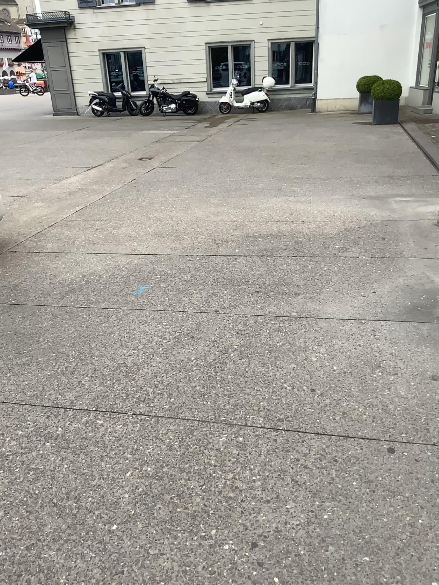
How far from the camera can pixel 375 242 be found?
442 cm

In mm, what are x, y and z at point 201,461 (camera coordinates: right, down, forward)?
(-75, 756, 2094)

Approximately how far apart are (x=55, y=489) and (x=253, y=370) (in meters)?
1.17

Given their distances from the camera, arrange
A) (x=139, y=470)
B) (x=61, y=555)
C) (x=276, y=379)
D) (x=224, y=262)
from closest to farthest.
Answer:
(x=61, y=555)
(x=139, y=470)
(x=276, y=379)
(x=224, y=262)

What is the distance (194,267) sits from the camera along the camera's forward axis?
13.8ft

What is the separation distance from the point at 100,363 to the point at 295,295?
4.86 ft

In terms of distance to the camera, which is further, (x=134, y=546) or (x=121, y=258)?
(x=121, y=258)

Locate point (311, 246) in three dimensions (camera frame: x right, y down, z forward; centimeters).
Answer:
(84, -36, 443)

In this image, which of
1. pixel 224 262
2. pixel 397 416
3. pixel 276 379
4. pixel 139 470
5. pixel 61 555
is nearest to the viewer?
pixel 61 555

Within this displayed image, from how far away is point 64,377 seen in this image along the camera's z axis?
9.07 ft

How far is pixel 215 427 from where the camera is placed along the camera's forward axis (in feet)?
7.51

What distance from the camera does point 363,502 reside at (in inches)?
72.6

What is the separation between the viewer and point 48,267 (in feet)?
14.6

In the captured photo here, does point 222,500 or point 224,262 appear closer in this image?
point 222,500

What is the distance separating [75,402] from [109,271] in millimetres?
1851

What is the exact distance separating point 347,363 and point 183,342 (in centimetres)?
100

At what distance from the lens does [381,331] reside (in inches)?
117

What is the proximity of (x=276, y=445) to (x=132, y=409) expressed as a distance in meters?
0.76

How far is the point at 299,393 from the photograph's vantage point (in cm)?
249

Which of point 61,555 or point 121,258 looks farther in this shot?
point 121,258

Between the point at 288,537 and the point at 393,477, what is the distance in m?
0.51

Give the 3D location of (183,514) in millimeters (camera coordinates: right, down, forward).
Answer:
(-136, 869, 1852)

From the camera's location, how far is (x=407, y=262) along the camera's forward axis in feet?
12.9
